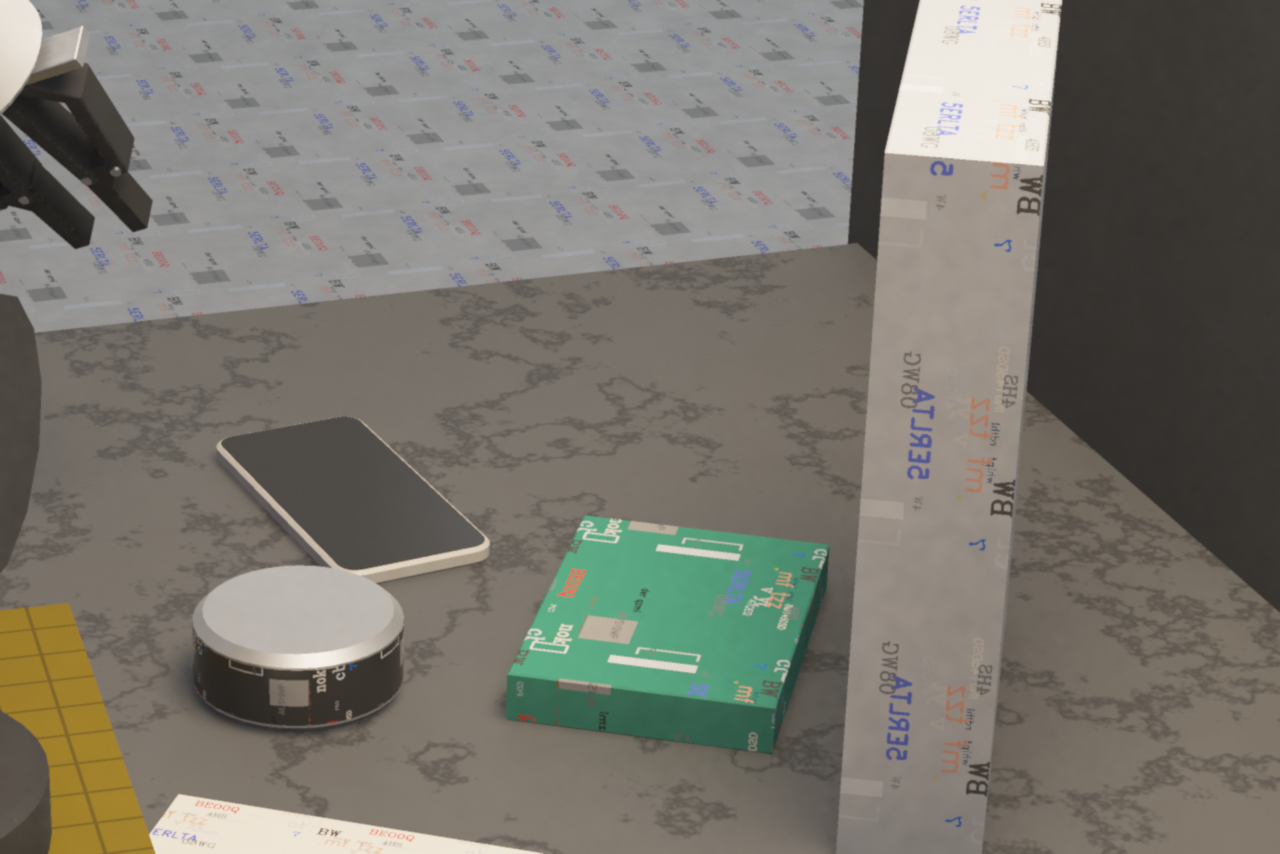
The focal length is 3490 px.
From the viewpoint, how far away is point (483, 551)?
152.4 centimetres

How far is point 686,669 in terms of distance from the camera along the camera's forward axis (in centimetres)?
139.9

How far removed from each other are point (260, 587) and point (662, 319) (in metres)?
0.416

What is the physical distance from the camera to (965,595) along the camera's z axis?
1.264m

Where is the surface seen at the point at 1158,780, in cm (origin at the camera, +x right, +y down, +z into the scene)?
(20.5, 14.0, 137.6)

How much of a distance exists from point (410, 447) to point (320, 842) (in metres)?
0.354

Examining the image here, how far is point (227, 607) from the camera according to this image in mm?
1405

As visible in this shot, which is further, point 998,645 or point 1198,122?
point 1198,122

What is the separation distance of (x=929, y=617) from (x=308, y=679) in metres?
0.259

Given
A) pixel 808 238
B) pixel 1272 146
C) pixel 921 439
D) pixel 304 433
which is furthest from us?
pixel 808 238

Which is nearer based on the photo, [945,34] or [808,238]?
[945,34]

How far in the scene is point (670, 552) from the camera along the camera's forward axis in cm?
149.4

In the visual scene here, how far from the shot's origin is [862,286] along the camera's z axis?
72.20 inches

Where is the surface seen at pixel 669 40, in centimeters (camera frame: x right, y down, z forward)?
(4.1, -53.9, 485.7)

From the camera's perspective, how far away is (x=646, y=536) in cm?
150.7

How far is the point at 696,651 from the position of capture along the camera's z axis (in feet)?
4.637

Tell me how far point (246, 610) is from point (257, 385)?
0.994ft
